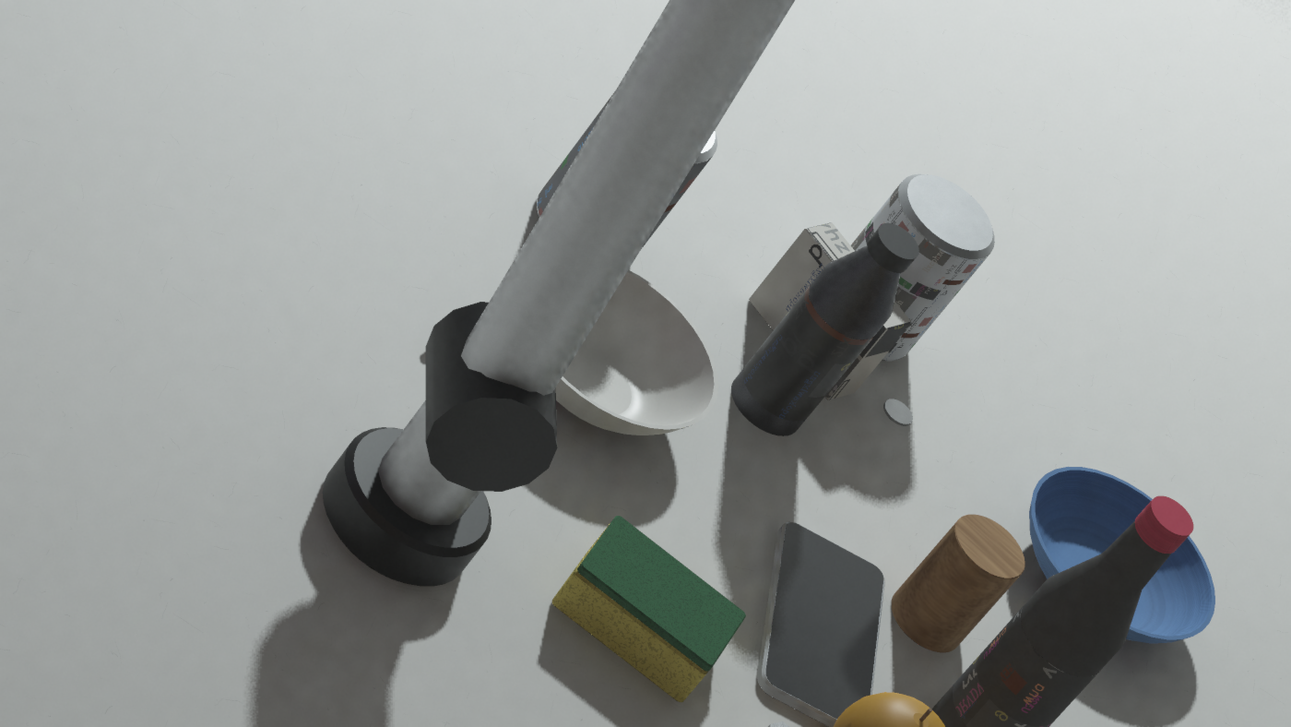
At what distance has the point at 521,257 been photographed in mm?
2776

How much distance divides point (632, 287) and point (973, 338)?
1.064 ft

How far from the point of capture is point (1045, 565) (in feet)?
10.46

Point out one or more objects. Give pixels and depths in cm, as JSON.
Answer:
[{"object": "coin", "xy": [897, 412], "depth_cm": 325.9}, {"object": "bottle", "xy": [823, 333], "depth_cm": 312.0}]

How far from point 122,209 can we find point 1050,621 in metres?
0.60

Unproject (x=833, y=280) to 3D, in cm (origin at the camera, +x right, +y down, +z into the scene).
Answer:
(11.7, -5.1, 311.1)

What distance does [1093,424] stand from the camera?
3.37 metres

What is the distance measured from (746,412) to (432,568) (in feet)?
1.17

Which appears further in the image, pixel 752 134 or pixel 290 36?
pixel 752 134

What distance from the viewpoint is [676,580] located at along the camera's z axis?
2.96m

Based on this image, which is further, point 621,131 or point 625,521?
point 625,521

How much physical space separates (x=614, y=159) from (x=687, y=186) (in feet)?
1.51

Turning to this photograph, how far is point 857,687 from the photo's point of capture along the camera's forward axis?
9.944 ft

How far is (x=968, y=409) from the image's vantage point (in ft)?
10.85

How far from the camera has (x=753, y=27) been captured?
8.653 ft

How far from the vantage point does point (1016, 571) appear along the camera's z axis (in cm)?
308.0

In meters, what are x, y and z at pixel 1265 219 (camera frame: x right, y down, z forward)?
(0.456, -0.106, 3.675)
